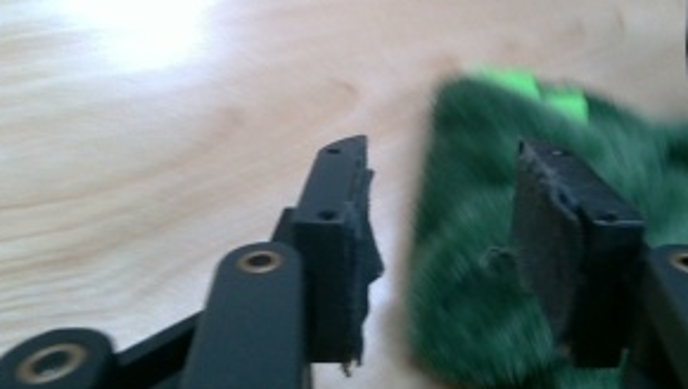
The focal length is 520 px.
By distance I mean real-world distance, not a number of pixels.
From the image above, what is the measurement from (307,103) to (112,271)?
7.9 cm

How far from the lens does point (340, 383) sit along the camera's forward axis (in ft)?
0.42

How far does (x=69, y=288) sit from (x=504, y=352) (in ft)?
0.35

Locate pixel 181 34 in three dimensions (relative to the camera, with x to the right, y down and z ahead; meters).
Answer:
(-0.055, -0.055, 0.179)

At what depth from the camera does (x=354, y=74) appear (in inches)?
7.36

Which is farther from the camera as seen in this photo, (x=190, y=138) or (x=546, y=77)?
(x=546, y=77)

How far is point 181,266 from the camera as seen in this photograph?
13.6 centimetres

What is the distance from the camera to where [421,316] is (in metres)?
0.14

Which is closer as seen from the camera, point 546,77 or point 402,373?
point 402,373

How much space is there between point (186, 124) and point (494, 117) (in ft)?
0.31

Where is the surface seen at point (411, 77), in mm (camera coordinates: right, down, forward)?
(26, -45, 193)

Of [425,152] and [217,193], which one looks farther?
[425,152]

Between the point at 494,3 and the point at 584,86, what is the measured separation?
0.06m

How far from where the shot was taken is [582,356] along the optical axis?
7.6cm

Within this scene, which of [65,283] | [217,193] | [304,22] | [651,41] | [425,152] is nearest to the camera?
[65,283]

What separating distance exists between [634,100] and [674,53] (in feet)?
0.20

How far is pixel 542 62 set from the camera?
21.7 cm

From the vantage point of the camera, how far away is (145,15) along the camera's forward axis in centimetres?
18.0

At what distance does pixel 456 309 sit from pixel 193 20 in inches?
5.21

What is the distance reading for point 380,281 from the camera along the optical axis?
14.5cm

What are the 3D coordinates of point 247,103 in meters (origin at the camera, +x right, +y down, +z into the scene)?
(-0.031, -0.030, 0.169)

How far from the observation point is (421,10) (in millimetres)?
217

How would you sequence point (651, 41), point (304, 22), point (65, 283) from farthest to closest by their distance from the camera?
point (651, 41) > point (304, 22) > point (65, 283)
